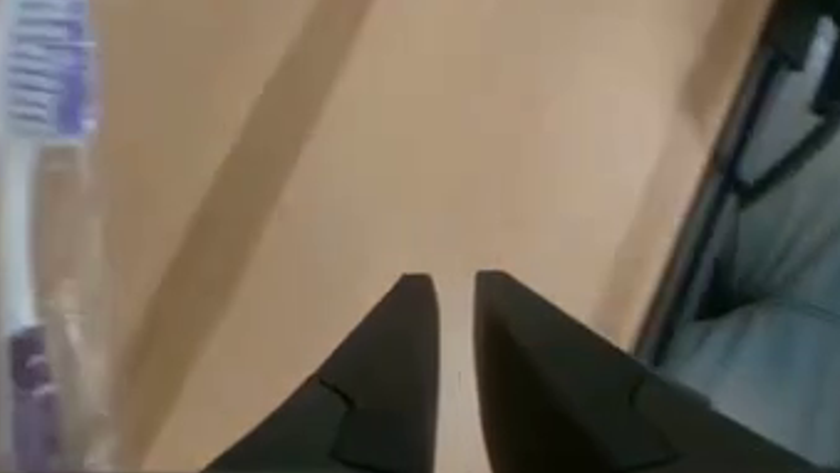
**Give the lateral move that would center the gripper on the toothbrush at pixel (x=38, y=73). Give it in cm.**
7.2 cm left.

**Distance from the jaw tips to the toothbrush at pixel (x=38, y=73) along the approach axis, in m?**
~0.042 m.

